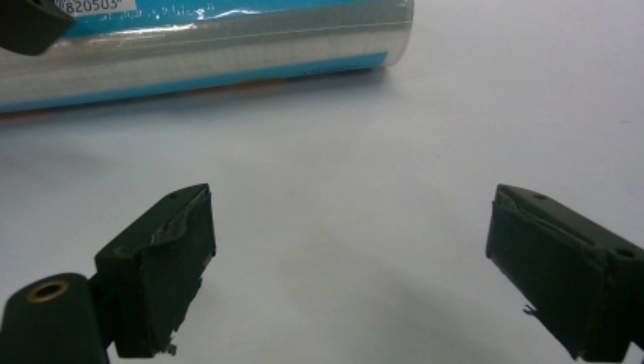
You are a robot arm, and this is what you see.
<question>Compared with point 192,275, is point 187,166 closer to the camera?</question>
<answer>No.</answer>
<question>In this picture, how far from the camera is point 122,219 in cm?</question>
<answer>13.6 centimetres.</answer>
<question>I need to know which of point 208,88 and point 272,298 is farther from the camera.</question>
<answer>Point 208,88.</answer>
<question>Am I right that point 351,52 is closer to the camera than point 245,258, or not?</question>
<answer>No.</answer>
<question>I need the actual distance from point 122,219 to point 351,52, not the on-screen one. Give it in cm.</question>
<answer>13.0 centimetres.</answer>
